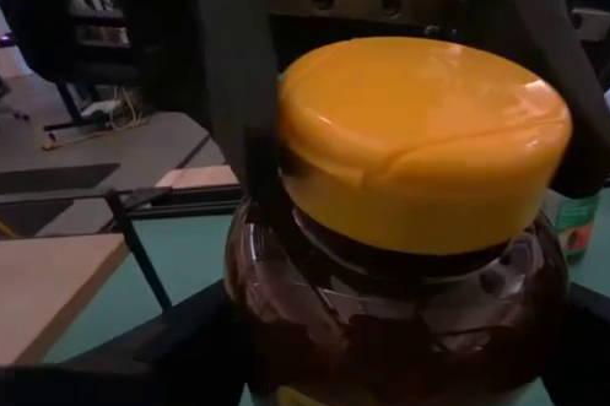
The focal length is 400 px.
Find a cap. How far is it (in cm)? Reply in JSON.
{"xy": [426, 126], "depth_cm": 4.8}
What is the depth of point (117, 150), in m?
3.211
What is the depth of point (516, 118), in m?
0.051
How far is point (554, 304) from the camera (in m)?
0.070
